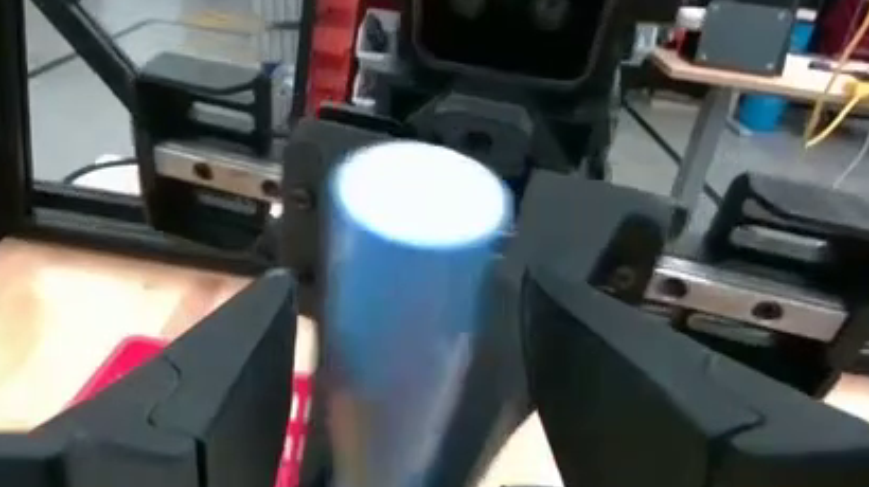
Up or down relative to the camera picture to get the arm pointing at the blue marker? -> That's a move up.
